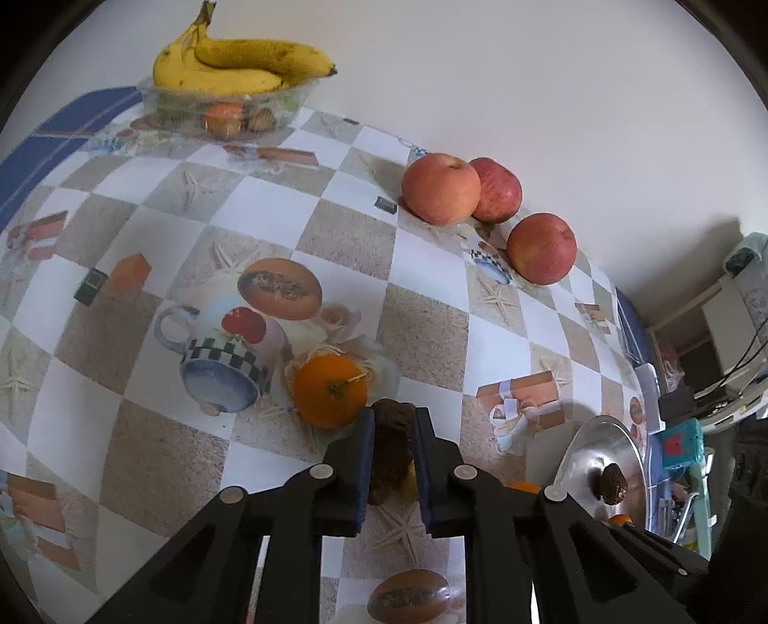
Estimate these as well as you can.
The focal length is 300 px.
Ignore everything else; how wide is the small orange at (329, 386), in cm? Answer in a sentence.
Measured across, the small orange at (329, 386) comes to 3 cm.
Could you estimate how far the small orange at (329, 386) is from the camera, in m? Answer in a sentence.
Relative to the camera, the small orange at (329, 386) sits at a depth of 0.13 m.
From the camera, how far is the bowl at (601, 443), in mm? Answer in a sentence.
The bowl at (601, 443) lies at roughly 221 mm from the camera.
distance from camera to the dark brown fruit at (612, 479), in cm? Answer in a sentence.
The camera is separated from the dark brown fruit at (612, 479) by 20 cm.
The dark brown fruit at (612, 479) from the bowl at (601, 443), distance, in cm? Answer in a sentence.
A straight line from the dark brown fruit at (612, 479) to the bowl at (601, 443) would be 4 cm long.
